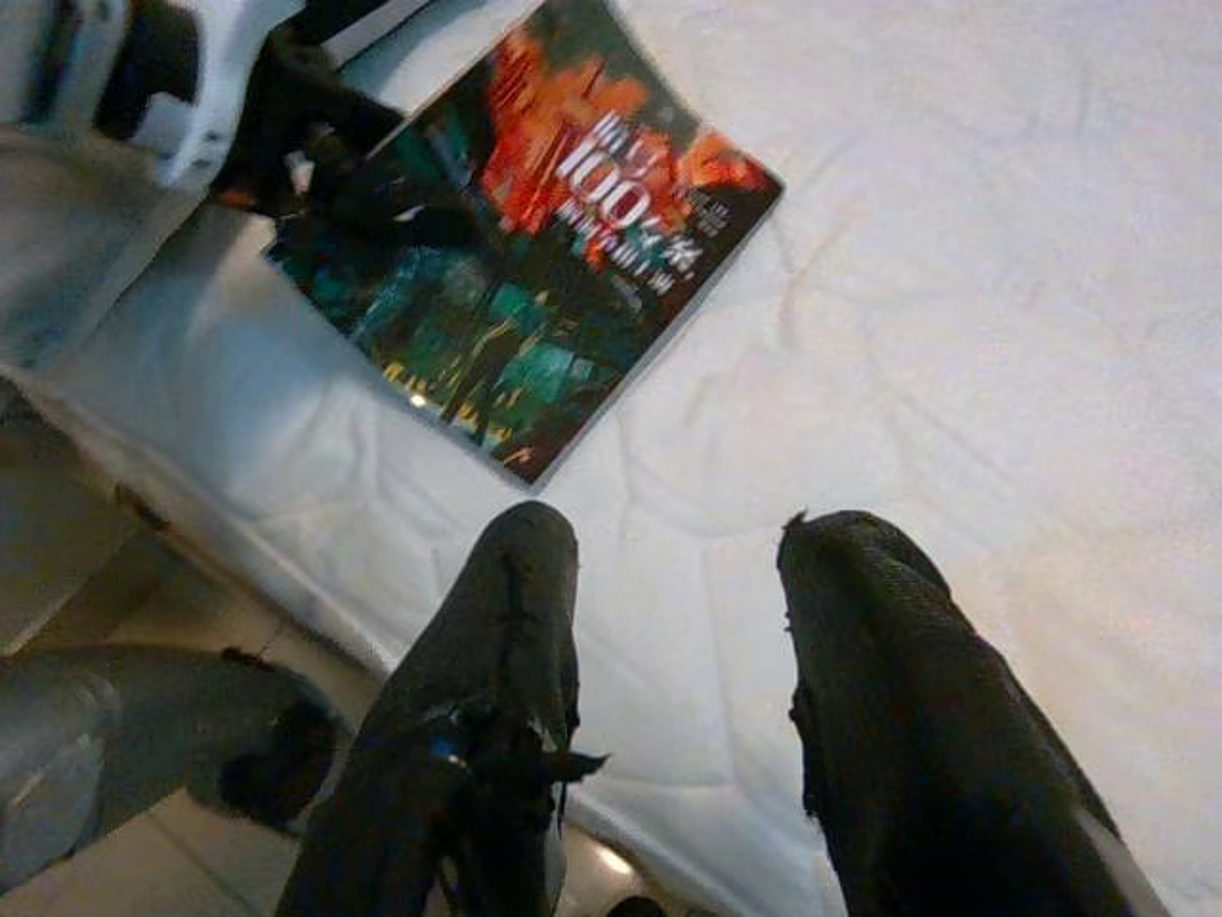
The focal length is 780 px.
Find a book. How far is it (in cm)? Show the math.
Pixel: (518, 251)
Edges: (386, 378), (677, 97)
Span in pixels = √((677 - 386)² + (378 - 97)²) = 405 px
Real span ≈ 18.7 cm
Depth = focal length · real span / span in pixels = 780 · 18.7 / 405 = 36.0 cm
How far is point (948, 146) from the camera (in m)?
0.37
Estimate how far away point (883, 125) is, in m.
0.38
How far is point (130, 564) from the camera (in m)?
0.89
